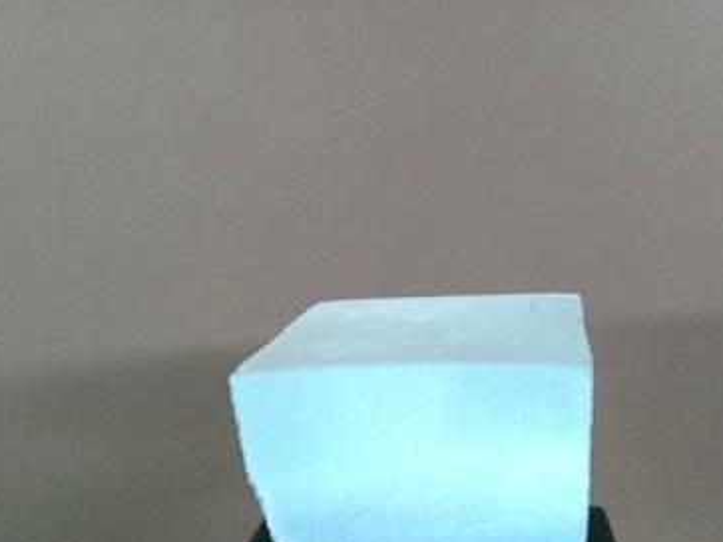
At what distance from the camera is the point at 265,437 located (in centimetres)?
13.6

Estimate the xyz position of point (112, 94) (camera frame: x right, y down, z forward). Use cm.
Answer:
(-10.9, -7.8, 36.0)

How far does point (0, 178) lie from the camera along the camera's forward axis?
0.370 metres

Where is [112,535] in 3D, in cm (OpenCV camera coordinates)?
(-11.9, 12.8, 38.9)

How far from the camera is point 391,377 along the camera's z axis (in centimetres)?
13.2

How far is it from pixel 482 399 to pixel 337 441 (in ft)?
0.086

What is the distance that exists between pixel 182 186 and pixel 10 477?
16.4 centimetres

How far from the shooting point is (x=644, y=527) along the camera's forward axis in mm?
361

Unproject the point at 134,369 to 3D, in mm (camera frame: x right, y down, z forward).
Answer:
(-104, 46, 377)

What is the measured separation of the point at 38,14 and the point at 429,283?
0.680ft

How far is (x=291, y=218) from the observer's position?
35.9cm

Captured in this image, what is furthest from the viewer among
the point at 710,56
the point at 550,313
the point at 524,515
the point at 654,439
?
the point at 654,439

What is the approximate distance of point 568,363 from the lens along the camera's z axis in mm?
126

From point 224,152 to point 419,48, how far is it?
3.89 inches

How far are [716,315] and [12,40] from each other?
34.0cm

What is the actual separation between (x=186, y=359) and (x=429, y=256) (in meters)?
0.123

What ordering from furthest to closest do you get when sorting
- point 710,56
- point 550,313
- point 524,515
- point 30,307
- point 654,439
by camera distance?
point 30,307, point 654,439, point 710,56, point 550,313, point 524,515

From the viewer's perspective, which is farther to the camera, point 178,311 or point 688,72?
point 178,311

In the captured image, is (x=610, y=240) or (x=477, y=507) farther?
(x=610, y=240)

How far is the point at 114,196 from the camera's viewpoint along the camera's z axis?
0.366m

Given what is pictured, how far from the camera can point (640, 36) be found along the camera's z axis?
0.331 m

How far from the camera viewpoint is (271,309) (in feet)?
1.200
